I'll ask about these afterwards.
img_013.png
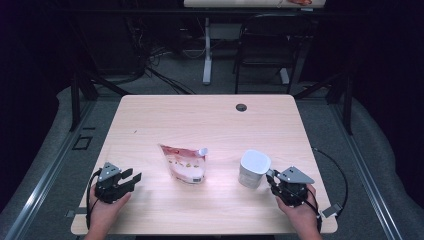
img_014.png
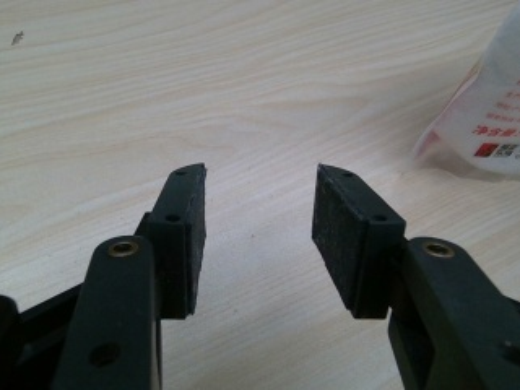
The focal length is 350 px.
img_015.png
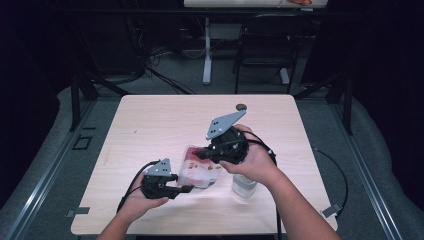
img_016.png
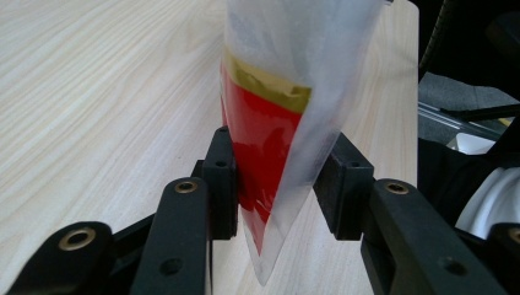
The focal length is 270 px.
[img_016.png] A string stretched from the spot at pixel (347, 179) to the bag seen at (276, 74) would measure 39 mm.
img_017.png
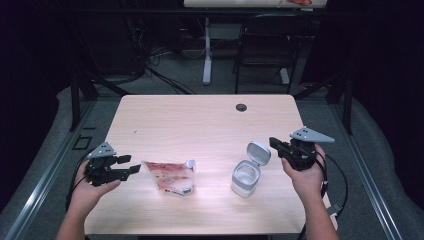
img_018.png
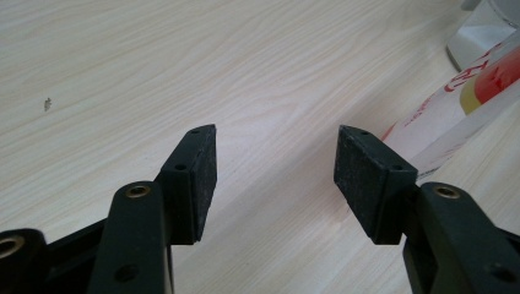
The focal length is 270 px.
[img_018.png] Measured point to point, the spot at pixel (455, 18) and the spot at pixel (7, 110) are 535 mm apart.
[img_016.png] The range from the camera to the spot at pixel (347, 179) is 80 mm.
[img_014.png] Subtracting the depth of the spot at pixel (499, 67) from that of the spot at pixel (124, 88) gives 69 mm.
